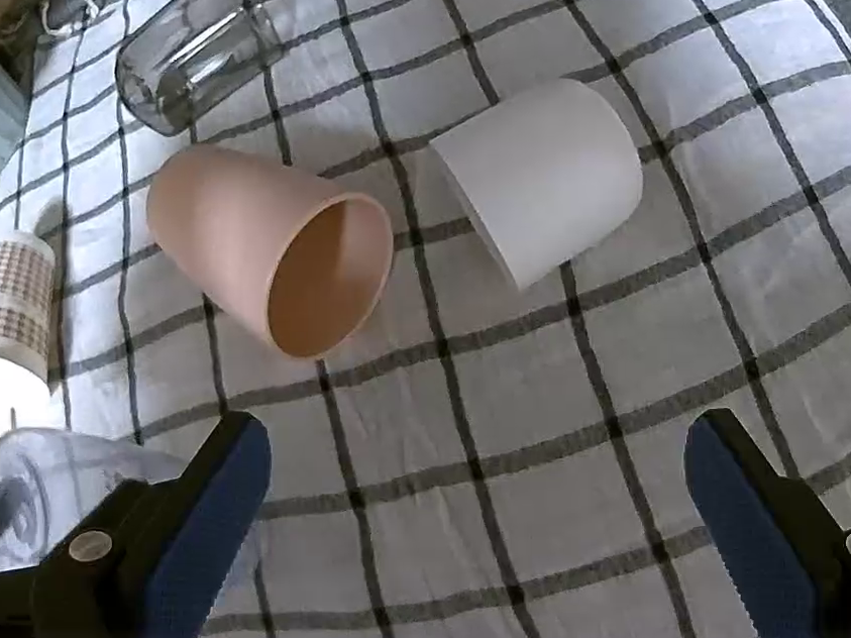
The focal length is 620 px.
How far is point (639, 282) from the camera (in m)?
0.253
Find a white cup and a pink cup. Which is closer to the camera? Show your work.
White cup: at (543, 170), depth ≈ 21.6 cm
Pink cup: at (307, 264), depth ≈ 27.3 cm
Depths: 21.6 < 27.3
Closer to the camera: white cup
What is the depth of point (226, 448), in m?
0.096
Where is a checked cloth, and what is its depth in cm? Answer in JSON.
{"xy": [493, 589], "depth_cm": 22.3}
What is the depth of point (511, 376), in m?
0.254
